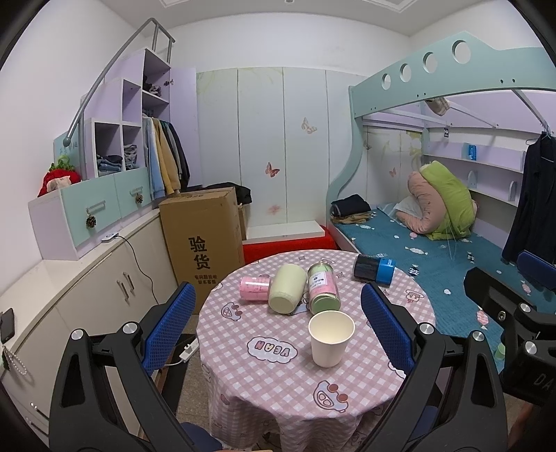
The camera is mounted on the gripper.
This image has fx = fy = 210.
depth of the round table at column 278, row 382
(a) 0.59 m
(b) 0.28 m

b

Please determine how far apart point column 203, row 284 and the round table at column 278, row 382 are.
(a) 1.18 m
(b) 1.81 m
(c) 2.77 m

a

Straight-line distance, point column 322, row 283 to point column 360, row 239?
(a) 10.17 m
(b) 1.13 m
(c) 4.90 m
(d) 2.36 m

b

